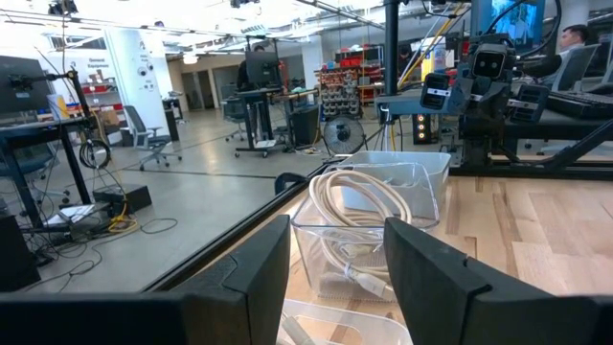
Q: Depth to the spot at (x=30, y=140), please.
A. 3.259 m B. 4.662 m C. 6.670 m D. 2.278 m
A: D
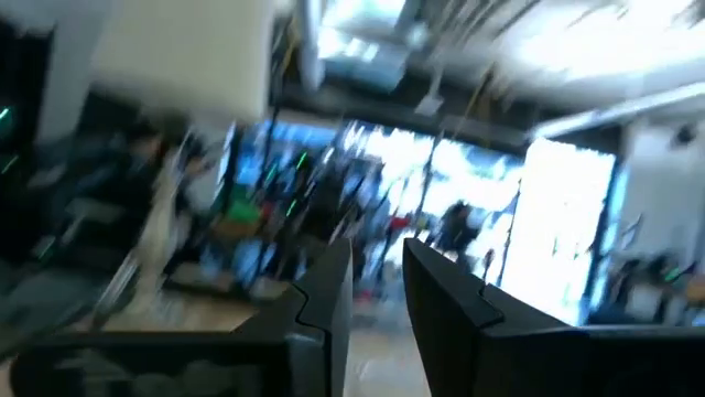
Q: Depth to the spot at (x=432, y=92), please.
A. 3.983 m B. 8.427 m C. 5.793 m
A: A
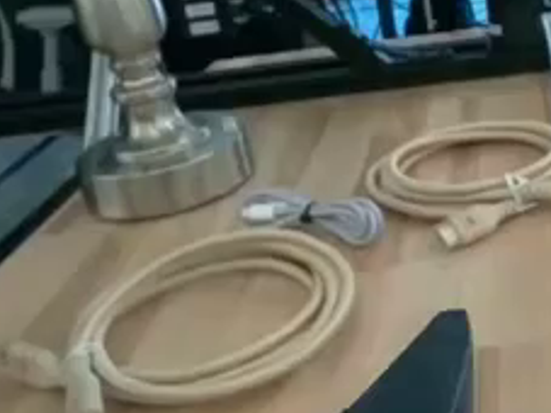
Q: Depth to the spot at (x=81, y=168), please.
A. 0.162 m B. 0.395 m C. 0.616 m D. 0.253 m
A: C
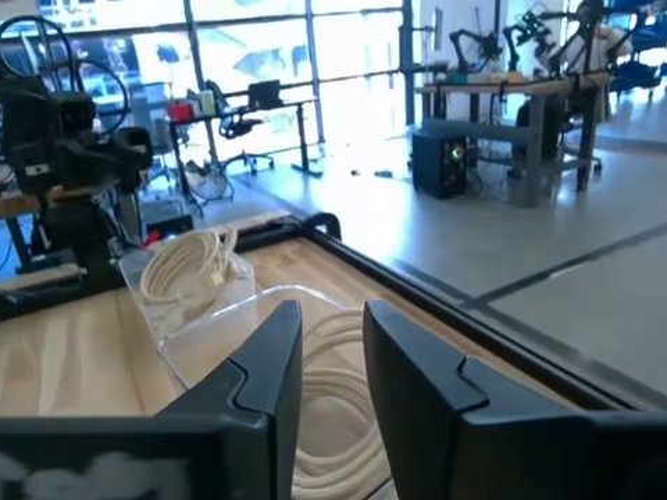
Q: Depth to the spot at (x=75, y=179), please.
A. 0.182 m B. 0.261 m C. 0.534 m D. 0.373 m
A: C
